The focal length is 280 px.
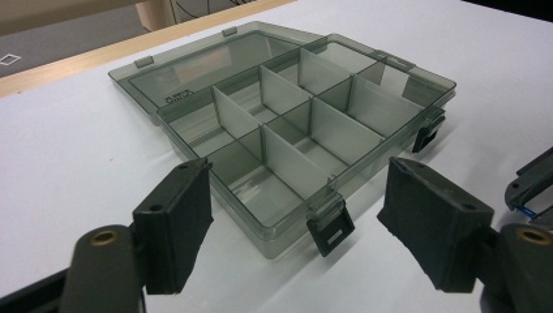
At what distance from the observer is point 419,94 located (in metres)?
0.24

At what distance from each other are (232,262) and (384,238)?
9.6cm

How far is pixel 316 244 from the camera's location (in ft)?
0.52

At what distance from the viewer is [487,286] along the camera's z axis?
0.07 m

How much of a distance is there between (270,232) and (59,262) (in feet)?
0.44

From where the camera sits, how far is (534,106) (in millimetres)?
278

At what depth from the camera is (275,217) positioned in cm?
19.0

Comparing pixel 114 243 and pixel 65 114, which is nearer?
pixel 114 243

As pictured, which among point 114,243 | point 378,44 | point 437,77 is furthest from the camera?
point 378,44

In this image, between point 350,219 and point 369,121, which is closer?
point 350,219

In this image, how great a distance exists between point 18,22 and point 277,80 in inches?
57.57

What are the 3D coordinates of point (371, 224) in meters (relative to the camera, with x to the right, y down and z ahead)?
(0.062, 0.045, 0.186)

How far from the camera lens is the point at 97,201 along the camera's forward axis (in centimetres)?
20.0

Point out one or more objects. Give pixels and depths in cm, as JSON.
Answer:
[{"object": "black latch", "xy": [330, 232], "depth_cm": 16.3}]

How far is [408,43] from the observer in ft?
1.21

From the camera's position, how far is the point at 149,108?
0.26m

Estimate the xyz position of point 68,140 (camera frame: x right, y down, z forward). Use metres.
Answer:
(-0.180, -0.015, 0.243)

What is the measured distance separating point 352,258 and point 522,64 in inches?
13.45
